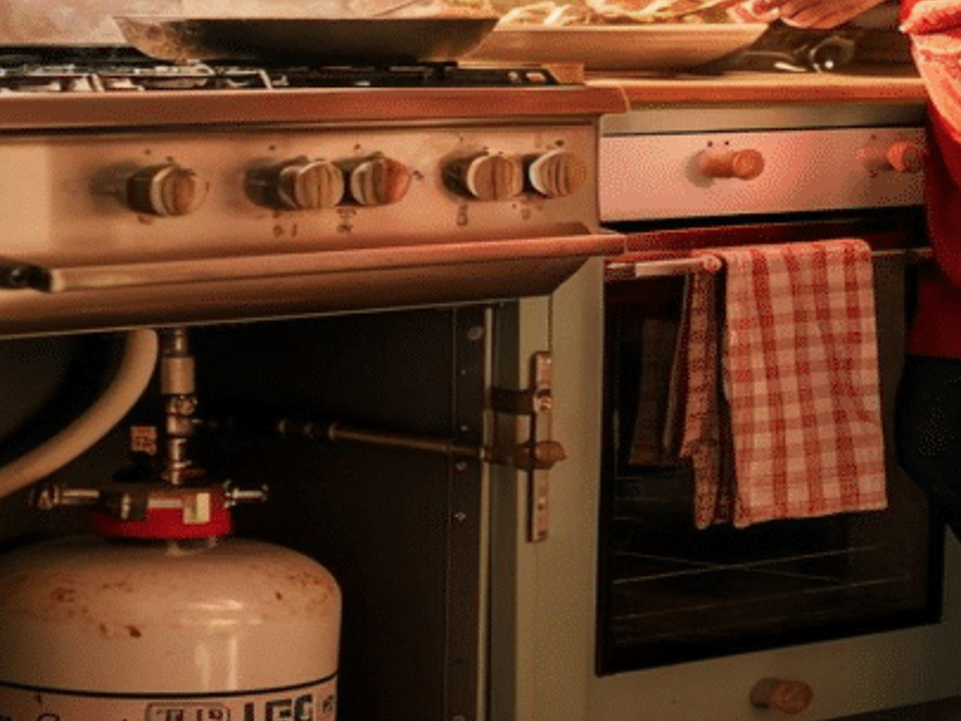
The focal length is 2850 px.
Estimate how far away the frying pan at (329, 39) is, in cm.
259.6
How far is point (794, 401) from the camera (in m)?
2.775
